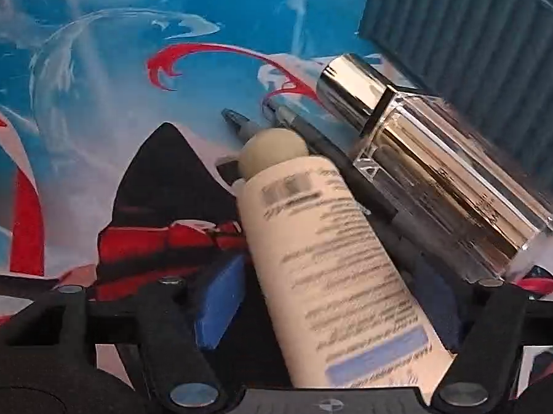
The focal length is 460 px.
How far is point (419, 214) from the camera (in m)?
0.179
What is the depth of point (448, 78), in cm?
25.2
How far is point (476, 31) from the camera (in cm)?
22.5
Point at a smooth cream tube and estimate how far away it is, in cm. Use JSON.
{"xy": [349, 325], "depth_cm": 14.0}
